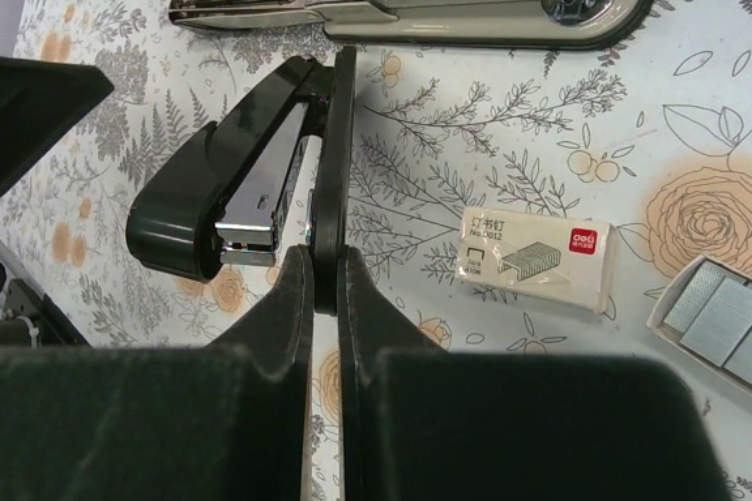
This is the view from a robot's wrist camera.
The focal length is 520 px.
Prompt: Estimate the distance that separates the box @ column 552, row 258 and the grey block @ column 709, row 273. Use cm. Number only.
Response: 4.6

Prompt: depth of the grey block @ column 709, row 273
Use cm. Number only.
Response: 16.0

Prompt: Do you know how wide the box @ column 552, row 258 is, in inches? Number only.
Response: 1.2

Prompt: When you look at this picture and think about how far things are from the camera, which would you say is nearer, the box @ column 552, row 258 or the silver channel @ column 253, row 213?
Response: silver channel

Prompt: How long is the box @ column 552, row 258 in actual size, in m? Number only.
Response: 0.055

